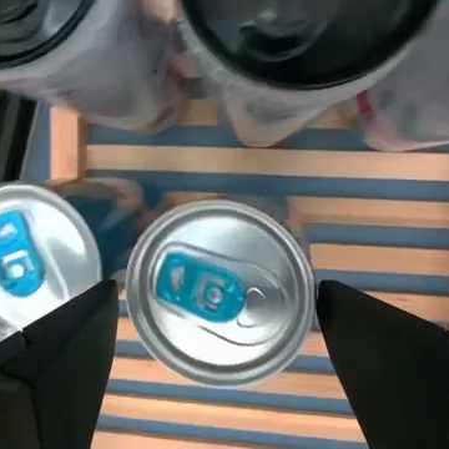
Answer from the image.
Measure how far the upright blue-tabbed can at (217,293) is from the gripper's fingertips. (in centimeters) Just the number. 0.5
